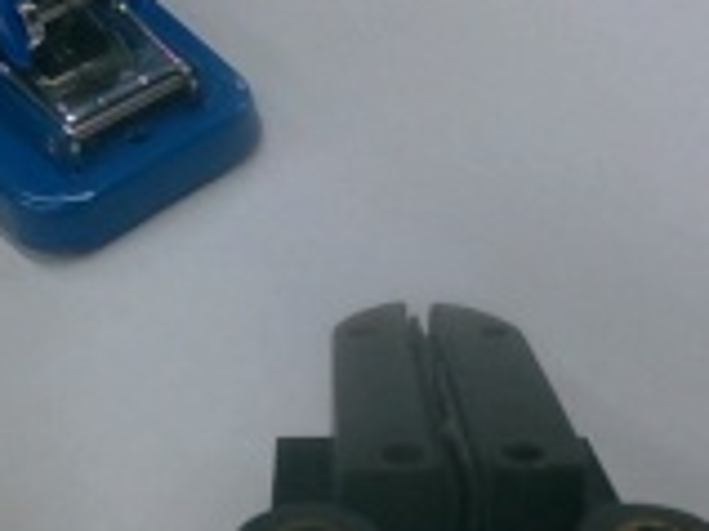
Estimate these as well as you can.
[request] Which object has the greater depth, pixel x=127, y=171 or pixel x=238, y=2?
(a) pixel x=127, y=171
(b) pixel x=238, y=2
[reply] (b)
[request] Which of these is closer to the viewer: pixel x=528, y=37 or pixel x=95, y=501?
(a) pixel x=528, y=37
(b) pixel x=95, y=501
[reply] (b)
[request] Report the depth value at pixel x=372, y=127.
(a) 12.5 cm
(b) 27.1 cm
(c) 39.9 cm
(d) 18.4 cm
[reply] (d)
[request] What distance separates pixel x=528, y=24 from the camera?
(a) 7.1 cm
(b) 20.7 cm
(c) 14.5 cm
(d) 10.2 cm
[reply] (b)
